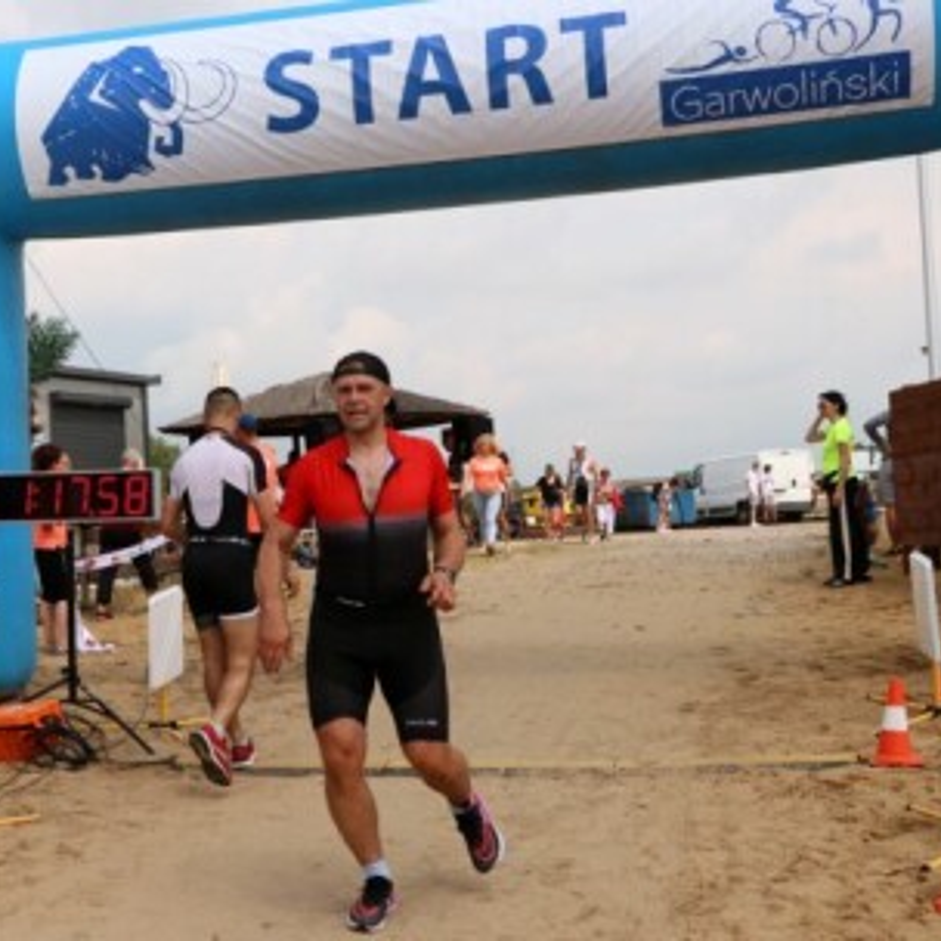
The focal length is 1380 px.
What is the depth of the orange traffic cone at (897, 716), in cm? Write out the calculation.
Edges: (897, 676), (896, 767)
Real span ~ 39.2 cm
Span in pixels = sqrt((897 - 896)**2 + (767 - 676)**2) = 91 px
Distance from the camera = focal length * real span / span in pixels = 1380 * 39.2 / 91 = 594.5 cm
